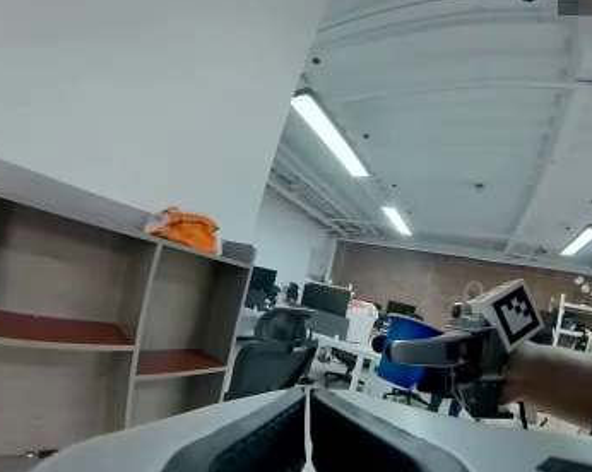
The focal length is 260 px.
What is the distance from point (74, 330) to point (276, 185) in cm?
378.2

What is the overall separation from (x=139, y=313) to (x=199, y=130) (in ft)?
1.570

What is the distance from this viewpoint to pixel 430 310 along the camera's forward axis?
4.376 meters

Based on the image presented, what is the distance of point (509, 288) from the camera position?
23.6cm

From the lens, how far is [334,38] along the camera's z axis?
5.285ft

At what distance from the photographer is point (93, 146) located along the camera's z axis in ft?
1.474

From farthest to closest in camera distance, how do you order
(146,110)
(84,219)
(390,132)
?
1. (390,132)
2. (146,110)
3. (84,219)

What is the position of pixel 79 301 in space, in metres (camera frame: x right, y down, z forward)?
(-0.454, 0.126, 0.439)

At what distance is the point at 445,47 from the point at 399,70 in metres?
0.398

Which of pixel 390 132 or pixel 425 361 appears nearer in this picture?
pixel 425 361

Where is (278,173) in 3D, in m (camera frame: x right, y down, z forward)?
(-0.281, -0.978, 4.001)

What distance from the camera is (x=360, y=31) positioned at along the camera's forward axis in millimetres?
1511

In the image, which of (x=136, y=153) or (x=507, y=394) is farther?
(x=136, y=153)

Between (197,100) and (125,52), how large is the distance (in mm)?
215

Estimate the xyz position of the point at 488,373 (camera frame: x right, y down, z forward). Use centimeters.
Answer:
(20.7, 14.3, 21.2)

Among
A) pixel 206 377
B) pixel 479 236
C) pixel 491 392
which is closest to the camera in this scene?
pixel 491 392

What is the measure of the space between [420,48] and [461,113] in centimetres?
76.8

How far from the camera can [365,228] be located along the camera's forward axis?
478.9cm

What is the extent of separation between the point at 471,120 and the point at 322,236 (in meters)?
3.537

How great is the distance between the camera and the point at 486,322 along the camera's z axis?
0.237 meters

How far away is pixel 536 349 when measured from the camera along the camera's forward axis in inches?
8.49

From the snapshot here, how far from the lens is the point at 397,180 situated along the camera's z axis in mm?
3400

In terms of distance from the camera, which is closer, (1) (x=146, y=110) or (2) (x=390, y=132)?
(1) (x=146, y=110)
